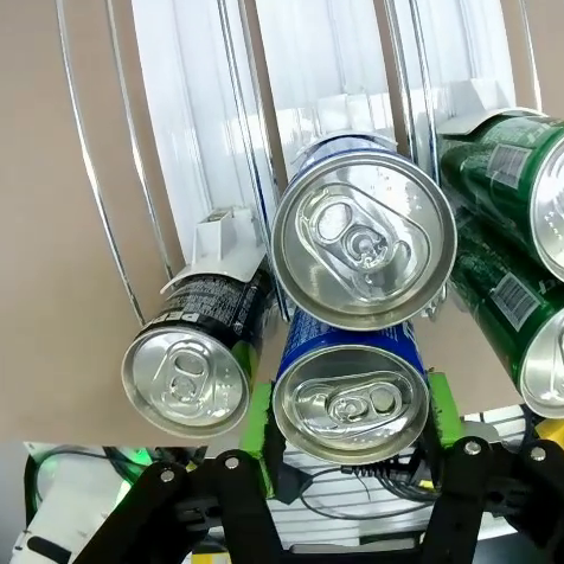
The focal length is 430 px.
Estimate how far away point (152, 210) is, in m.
0.255
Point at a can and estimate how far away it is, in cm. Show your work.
Position in the image: (351, 391)
Edges: (276, 382), (428, 398)
Size in pixels = √((428 − 276)² + (398 − 382)²) = 153 px
Real size ≈ 4.8 cm
Distance from the camera = focal length × real size / size in pixels = 430 × 4.8 / 153 = 13.5 cm
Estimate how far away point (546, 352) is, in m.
0.128
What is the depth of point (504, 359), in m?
0.149
